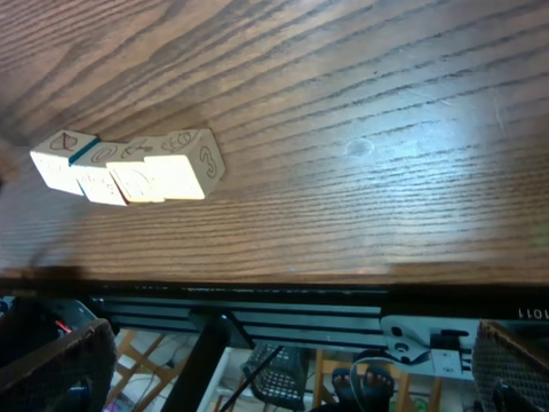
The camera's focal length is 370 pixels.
From where the picture was taken, the spot at (359, 282) is about 26.3 cm away.
From where the picture was taken, the spot at (66, 253) is about 38.9 cm away.
From where the picture was taken, the spot at (133, 218) is about 30.7 cm away.
From where the picture was taken, the spot at (204, 128) is about 22.1 cm away.
From where the picture was taken, the spot at (110, 135) is about 25.2 cm away.
From where the picture was taken, the spot at (388, 362) is about 26.8 cm away.
